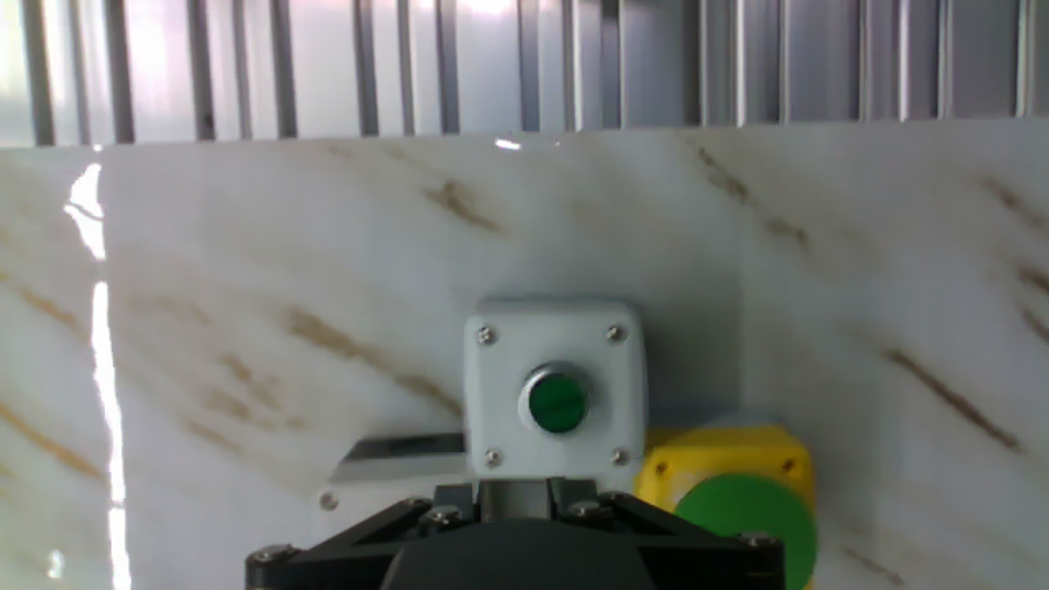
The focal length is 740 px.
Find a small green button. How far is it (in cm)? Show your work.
Position in the image: (559, 392)
Opposite edges: (544, 374), (572, 430)
Size in the image = √((572 - 544)² + (430 - 374)²) = 63 px
Physical size ≈ 2.5 cm
Distance = focal length × physical size / size in the image = 740 × 2.5 / 63 = 29.4 cm
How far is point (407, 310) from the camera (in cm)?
37.2
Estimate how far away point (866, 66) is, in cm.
36.4
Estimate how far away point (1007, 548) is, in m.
0.384
